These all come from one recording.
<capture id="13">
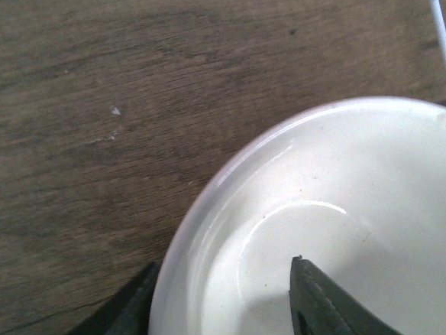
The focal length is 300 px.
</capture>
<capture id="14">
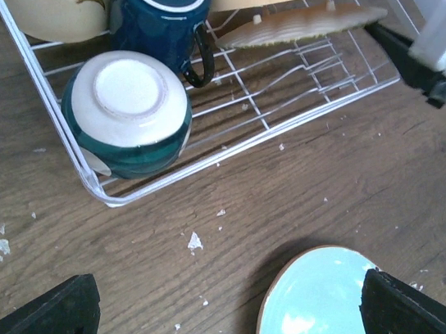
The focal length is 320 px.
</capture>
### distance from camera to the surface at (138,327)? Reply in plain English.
The surface at (138,327) is at a depth of 28 centimeters.

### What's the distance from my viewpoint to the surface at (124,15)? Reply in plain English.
The estimated depth of the surface at (124,15) from the camera is 28 centimeters.

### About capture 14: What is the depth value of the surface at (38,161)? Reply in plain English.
The estimated depth of the surface at (38,161) from the camera is 29 centimeters.

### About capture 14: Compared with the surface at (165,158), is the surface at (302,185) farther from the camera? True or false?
true

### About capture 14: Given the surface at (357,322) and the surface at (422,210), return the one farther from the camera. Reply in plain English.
Between the surface at (357,322) and the surface at (422,210), the more distant from the lens is the surface at (422,210).

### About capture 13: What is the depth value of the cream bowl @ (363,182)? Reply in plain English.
From the lens, the cream bowl @ (363,182) is about 11 centimeters away.

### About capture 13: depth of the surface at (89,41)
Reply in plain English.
The range from the camera to the surface at (89,41) is 13 centimeters.

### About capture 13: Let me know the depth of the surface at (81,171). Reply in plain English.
The surface at (81,171) has a depth from the camera of 12 centimeters.

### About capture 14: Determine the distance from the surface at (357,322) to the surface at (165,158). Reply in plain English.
The surface at (165,158) lies at a distance from the surface at (357,322) of about 28 centimeters.

